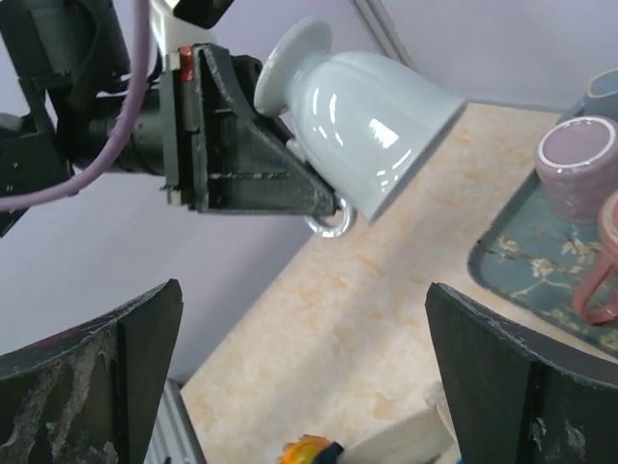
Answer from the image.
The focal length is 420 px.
Looking through the camera, the surface at column 213, row 198 is about 256mm away.
Measured from the camera, the closer of the surface at column 421, row 293 and the surface at column 67, row 422 is the surface at column 67, row 422.
In this image, the depth of the surface at column 483, row 313 is roughly 109mm.
By my estimate, the surface at column 567, row 390 is 68mm from the camera.
